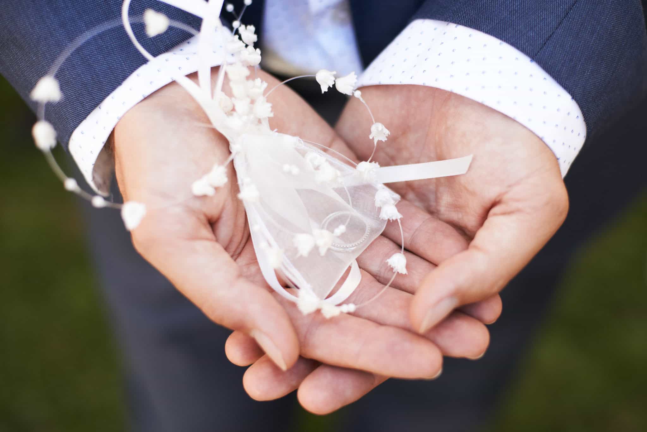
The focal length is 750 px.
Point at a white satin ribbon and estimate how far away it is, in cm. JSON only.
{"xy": [423, 170], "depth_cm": 34.7}
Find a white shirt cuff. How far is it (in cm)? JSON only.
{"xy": [484, 80], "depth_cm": 33.4}
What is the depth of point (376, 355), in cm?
29.4
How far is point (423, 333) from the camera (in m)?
0.305
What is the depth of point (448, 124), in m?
0.349
